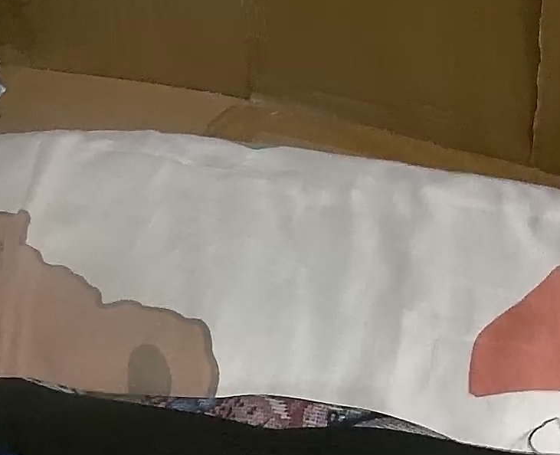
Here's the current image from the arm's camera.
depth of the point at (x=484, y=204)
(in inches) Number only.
11.3

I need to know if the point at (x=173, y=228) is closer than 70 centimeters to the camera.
yes

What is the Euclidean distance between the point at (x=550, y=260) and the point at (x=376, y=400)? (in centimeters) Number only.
11.6

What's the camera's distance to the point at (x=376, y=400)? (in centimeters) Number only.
21.0

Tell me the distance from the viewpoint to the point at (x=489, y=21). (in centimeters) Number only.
29.5

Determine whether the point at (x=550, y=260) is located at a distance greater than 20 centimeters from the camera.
yes

